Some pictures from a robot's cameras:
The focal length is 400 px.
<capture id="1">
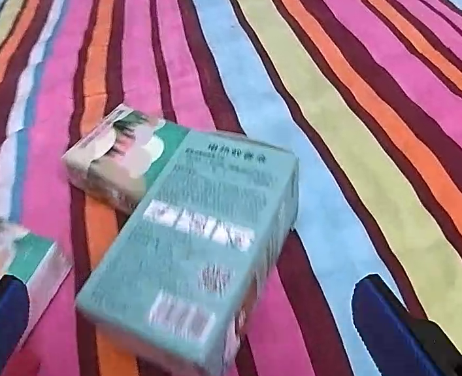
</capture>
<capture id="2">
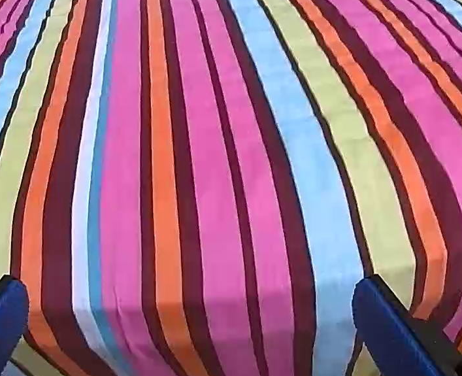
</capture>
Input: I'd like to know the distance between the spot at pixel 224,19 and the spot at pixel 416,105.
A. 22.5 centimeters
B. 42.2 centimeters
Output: A. 22.5 centimeters
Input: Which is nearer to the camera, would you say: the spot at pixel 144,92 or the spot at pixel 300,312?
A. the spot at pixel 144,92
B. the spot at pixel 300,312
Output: B. the spot at pixel 300,312
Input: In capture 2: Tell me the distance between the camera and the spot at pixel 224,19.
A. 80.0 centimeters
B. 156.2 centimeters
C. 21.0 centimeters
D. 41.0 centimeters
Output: D. 41.0 centimeters
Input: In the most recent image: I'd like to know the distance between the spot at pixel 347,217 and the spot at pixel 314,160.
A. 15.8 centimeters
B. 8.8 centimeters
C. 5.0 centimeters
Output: C. 5.0 centimeters
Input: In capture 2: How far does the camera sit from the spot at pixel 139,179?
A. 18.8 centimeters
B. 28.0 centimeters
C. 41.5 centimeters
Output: B. 28.0 centimeters
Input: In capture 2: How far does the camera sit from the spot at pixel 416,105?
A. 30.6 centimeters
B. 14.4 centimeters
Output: A. 30.6 centimeters
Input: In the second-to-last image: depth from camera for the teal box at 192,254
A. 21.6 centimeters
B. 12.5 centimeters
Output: B. 12.5 centimeters
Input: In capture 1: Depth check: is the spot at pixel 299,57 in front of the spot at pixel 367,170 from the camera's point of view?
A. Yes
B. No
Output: B. No
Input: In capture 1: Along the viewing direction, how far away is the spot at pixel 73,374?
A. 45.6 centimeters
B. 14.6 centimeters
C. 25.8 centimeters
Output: B. 14.6 centimeters
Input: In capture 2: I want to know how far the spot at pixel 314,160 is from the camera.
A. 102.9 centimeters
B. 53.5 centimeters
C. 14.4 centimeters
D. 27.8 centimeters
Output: D. 27.8 centimeters
